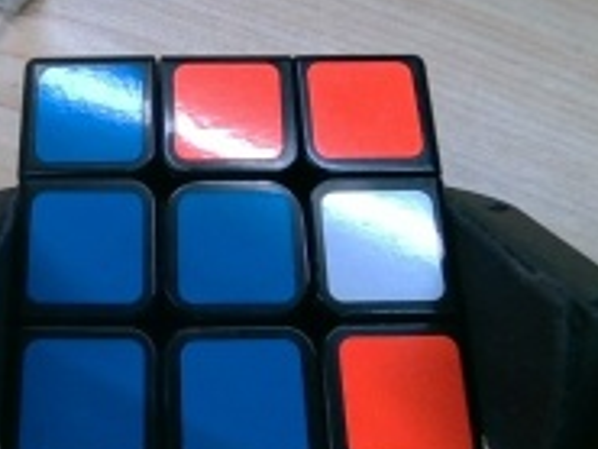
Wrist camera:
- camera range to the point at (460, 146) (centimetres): 16.8
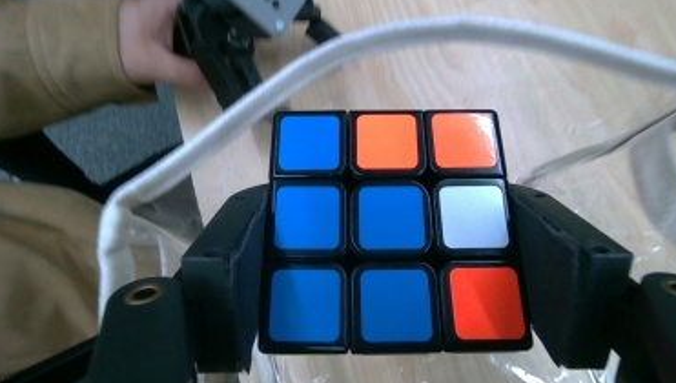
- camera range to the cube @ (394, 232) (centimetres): 8.9
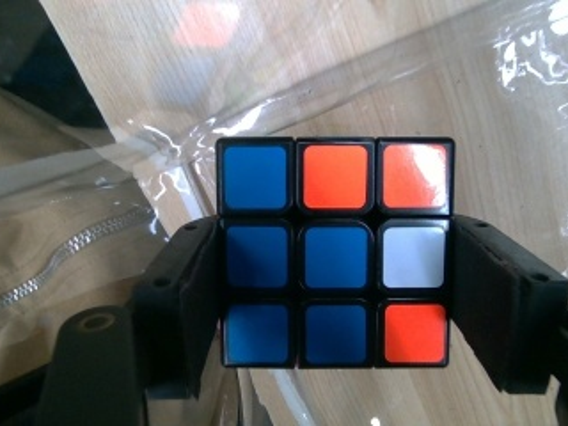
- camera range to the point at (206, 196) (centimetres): 17.6
